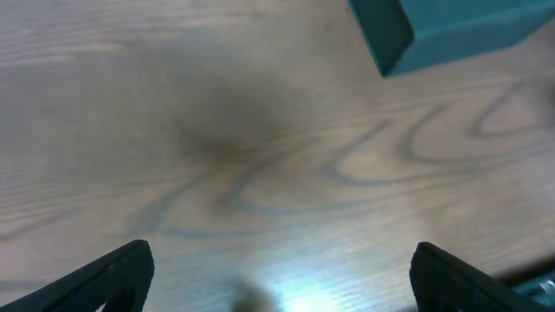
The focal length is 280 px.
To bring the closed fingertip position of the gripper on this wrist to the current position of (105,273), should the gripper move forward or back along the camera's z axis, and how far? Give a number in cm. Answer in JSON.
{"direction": "back", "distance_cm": 2.3}

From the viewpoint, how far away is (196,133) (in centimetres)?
32.2

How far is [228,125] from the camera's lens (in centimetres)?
32.7

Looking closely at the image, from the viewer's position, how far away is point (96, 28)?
1.144 ft

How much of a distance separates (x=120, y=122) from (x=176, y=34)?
0.428 feet

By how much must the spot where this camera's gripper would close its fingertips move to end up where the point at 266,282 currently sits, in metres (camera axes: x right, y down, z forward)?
(-0.012, 0.095, 0.192)

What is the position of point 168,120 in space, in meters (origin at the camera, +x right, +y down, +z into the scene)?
(-0.127, -0.041, 0.323)

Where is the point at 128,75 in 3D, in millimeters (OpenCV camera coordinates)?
(-180, -96, 334)

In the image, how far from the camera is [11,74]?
1.070 ft

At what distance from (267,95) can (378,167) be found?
155mm

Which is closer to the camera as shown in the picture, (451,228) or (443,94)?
(451,228)

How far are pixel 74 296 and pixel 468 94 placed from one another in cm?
42.5

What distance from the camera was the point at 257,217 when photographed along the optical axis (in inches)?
11.90

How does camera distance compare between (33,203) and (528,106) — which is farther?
(528,106)

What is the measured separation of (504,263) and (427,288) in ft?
1.014

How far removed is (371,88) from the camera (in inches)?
13.76

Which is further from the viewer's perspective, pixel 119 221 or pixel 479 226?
pixel 479 226

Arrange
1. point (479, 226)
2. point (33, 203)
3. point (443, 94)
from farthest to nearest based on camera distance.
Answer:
1. point (443, 94)
2. point (479, 226)
3. point (33, 203)

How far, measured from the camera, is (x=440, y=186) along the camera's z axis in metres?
0.323

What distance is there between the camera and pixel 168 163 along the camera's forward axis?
31.1cm

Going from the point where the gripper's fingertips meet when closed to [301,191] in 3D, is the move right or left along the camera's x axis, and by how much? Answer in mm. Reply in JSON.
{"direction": "right", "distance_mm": 25}

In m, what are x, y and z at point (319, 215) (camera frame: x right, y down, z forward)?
(0.044, 0.064, 0.307)

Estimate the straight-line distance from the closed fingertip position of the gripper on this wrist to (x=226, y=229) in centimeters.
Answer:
21.4

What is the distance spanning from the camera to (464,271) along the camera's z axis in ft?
0.232

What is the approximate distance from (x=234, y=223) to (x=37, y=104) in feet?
0.867

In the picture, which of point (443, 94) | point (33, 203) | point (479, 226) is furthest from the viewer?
point (443, 94)

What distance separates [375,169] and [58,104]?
0.371 m
